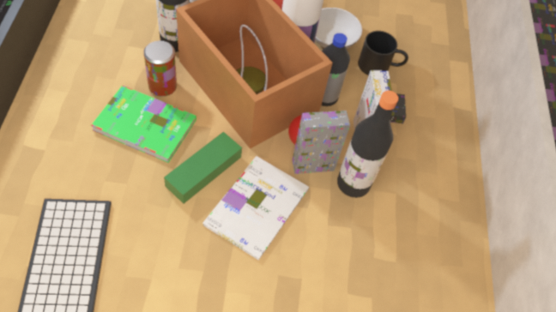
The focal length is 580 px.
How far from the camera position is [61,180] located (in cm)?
120.1

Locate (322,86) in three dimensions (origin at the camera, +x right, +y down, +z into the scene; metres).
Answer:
(0.098, -0.154, 1.277)

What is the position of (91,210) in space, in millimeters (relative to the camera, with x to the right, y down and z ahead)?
(-370, 108, 1153)

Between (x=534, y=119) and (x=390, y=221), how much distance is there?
0.35 metres

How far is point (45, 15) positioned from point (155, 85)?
1.134 feet

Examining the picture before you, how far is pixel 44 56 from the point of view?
1.37m

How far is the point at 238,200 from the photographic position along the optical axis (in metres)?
1.21

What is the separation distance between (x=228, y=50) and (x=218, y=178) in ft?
1.21

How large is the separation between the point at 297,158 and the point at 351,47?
1.369 ft

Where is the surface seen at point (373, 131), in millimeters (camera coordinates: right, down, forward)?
(178, -45, 1071)

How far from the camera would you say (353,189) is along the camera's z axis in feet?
4.00

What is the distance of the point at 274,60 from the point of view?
1.41 m

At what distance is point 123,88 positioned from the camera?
1322 millimetres

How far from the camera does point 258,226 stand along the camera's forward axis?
117.8cm

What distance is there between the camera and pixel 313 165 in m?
1.25

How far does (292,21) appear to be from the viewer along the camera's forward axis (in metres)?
1.28
